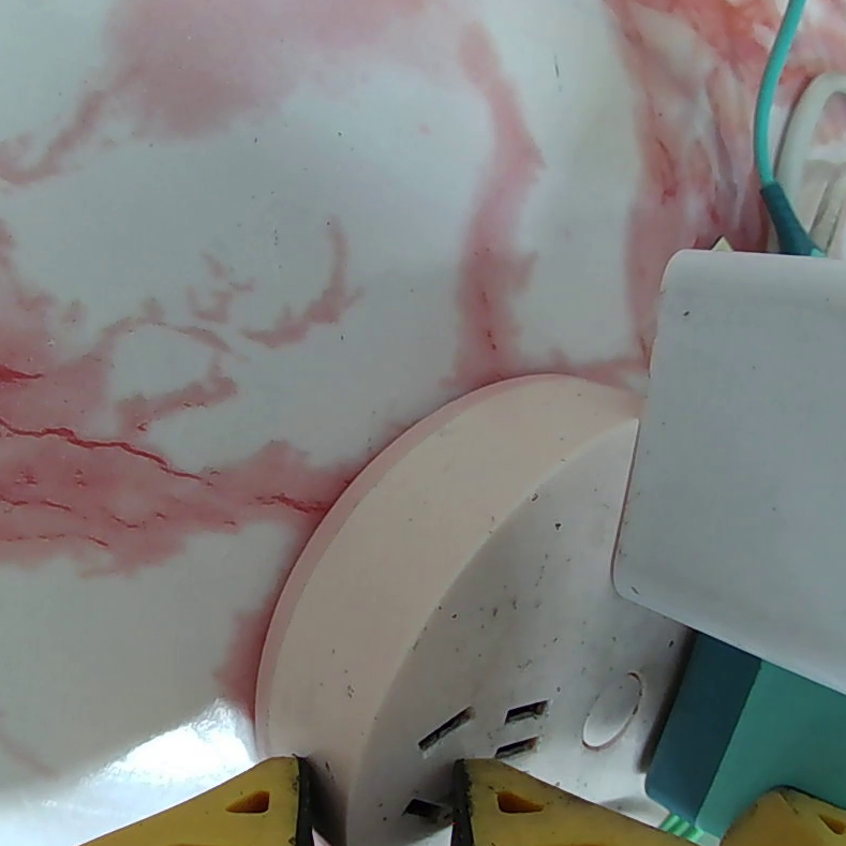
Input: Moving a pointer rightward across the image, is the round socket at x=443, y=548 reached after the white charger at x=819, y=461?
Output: No
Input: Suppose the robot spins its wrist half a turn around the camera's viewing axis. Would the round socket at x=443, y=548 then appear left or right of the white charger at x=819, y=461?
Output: Right
